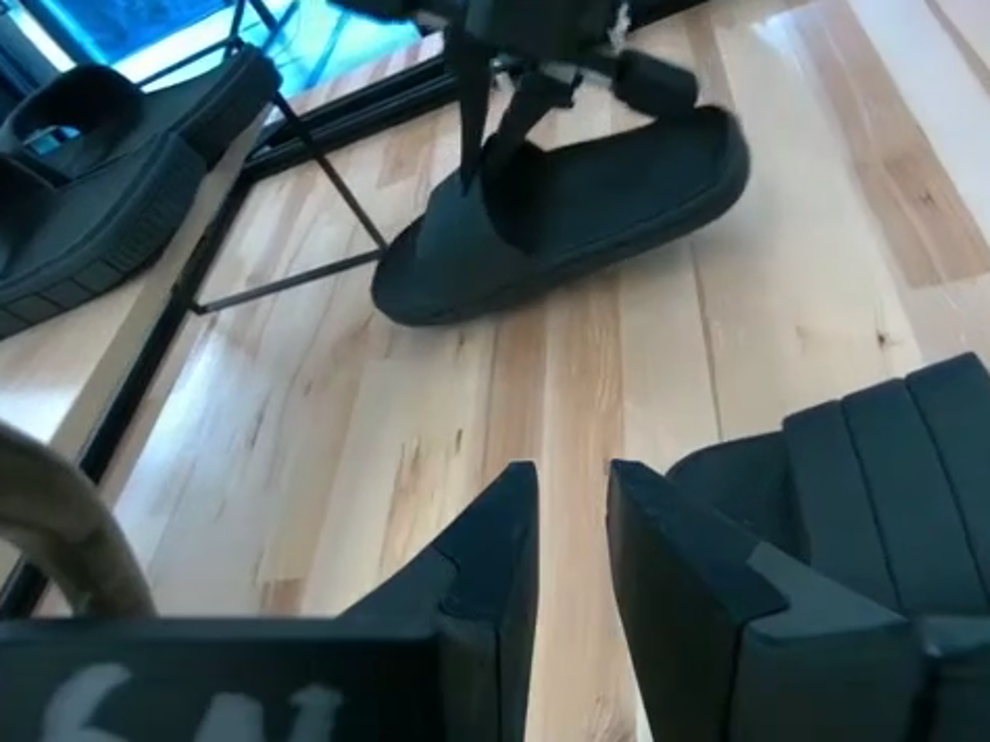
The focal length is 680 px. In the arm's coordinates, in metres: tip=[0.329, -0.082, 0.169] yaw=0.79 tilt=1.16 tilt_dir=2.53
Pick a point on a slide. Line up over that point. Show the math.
Slide: pixel (595, 211)
Spot straight below the gripper: below the picture
Error right in the picture ≈ -0.008 m
Error up in the picture ≈ 0.251 m
Picture right, in the arm's axes = (cos(yaw), sin(yaw)) = (cos(0.79), sin(0.79)) = (0.704, 0.710)
Picture up, in the arm's axes = (-sin(yaw), cos(yaw)) = (-0.710, 0.704)
Move = error right · picture right + error up · picture up = -0.008 · (0.704, 0.710) + 0.251 · (-0.710, 0.704) = (-0.184, 0.171) m
Target = tip + move = (0.329, -0.082) + (-0.184, 0.171) = (0.145, 0.089) m
Length of the move = √((-0.184)² + 0.171²) = 0.251 m
Lined up already (within 0.02 m)? 0.251 ≥ 0.02, so no
